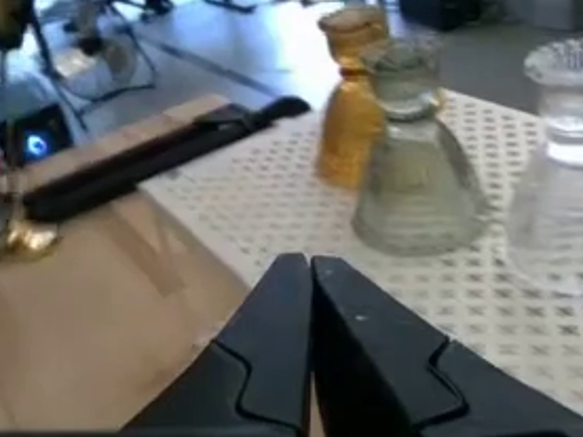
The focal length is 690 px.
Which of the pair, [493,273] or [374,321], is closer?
[374,321]

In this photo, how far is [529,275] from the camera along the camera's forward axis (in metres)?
0.30

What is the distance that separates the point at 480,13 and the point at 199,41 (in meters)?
1.74

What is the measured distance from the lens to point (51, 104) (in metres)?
2.29

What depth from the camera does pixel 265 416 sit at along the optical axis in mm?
61

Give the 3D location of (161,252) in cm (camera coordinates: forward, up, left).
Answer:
(63.5, -3.1, 12.1)

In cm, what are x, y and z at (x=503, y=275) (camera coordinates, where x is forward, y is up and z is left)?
(30.4, -2.4, -9.1)

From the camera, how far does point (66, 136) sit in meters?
2.33

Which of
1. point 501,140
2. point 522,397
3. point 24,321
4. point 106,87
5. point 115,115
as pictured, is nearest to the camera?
point 522,397

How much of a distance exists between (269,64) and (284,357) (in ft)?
12.03

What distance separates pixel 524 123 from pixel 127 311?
1.108 feet

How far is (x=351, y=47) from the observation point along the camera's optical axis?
1.228 feet

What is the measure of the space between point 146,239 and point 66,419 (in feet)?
0.73

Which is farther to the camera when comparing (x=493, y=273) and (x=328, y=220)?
(x=328, y=220)

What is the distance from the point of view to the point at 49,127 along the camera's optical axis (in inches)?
90.65

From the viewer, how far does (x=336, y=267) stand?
0.336 ft

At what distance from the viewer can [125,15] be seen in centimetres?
462.4

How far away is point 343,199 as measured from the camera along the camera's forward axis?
382mm

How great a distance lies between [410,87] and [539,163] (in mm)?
64

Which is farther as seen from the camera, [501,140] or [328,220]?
[501,140]

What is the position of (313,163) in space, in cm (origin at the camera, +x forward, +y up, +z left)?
(42.5, 3.4, -1.3)

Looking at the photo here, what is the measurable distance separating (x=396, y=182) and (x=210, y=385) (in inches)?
10.58

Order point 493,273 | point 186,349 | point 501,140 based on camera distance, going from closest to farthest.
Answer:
1. point 493,273
2. point 501,140
3. point 186,349
